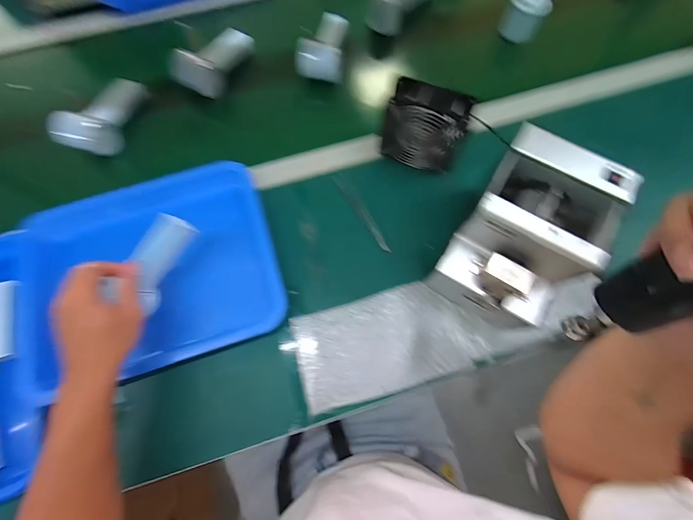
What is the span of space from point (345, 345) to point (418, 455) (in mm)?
223

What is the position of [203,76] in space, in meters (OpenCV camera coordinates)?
(-0.242, -0.309, 0.506)

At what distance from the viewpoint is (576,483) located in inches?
10.78

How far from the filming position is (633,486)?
0.239 meters

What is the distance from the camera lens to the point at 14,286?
405mm

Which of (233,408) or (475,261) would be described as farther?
(233,408)

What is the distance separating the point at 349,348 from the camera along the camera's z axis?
0.400m

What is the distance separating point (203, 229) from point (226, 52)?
33.1 cm

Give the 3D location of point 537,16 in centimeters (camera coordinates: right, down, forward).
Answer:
(33.9, -43.1, 53.2)

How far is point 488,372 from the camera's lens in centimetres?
103.2

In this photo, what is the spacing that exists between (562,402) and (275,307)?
31.7 centimetres

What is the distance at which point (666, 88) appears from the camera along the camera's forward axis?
39.1 cm

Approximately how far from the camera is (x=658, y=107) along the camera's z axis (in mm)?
381

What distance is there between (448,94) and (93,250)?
20.56 inches

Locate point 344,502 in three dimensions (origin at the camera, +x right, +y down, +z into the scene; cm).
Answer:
(-0.2, 26.1, 32.4)

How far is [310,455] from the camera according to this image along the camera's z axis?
46.2 cm

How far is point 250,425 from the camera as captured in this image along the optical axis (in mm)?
395

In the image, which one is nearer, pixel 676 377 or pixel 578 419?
pixel 676 377

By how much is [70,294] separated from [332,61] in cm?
49.7

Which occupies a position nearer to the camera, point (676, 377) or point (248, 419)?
point (676, 377)

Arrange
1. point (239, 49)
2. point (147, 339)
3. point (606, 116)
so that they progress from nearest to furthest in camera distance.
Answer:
1. point (147, 339)
2. point (606, 116)
3. point (239, 49)

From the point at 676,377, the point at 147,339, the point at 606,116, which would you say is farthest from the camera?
the point at 606,116

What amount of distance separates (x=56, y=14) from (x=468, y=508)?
3.495 ft
